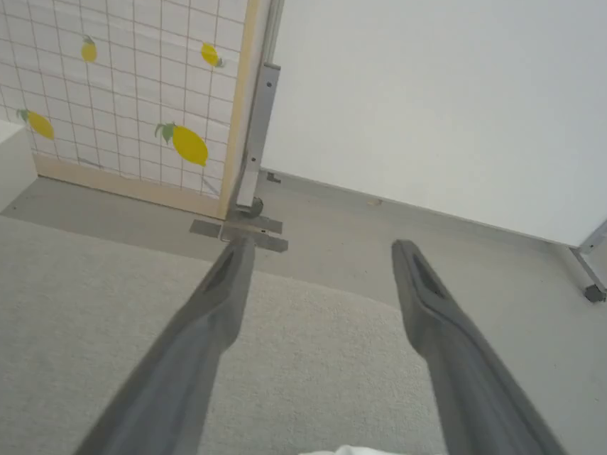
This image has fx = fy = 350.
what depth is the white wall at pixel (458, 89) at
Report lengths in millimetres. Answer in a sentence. Relative to the camera, the white wall at pixel (458, 89) sits at a depth of 855 mm.
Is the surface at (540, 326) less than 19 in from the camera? No
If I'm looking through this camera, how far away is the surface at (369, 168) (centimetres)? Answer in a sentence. The camera sees the surface at (369, 168) at a depth of 102 cm.
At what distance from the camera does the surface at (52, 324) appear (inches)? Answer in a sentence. Looking through the camera, the surface at (52, 324) is about 11 in away.
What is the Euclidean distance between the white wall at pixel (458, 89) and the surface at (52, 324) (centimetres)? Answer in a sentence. From the white wall at pixel (458, 89) to the surface at (52, 324) it is 92 cm.
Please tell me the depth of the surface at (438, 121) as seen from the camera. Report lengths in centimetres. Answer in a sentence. Looking through the camera, the surface at (438, 121) is about 91 cm away.
